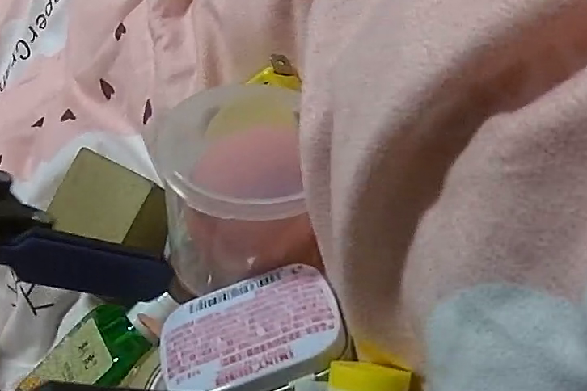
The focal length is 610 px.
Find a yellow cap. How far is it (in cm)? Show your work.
Position in the image: (365, 379)
Opposite edges: (329, 373), (409, 385)
Size in pixels = sqrt((409 - 329)^2 + (385 - 373)^2) = 81 px
True size ≈ 1.9 cm
Depth = focal length * true size / size in pixels = 610 * 1.9 / 81 = 14.3 cm
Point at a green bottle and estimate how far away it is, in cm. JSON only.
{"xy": [103, 346], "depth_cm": 24.9}
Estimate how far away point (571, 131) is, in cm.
9.5
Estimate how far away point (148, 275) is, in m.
0.187
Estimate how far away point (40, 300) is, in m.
0.289
